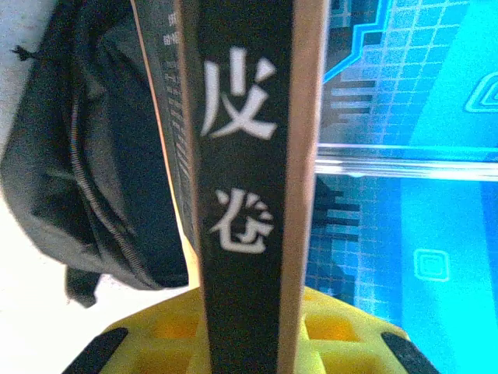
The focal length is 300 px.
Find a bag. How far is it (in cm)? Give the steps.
Pixel: (87, 194)
Edges: (51, 18), (103, 273)
Apparent span = √((103 − 51)² + (273 − 18)²) = 260 px
Physical span ≈ 20.8 cm
Depth = focal length × physical span / apparent span = 300 × 20.8 / 260 = 24.0 cm
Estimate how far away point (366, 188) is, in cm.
85.9
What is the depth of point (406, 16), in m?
0.46
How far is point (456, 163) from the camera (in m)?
0.78
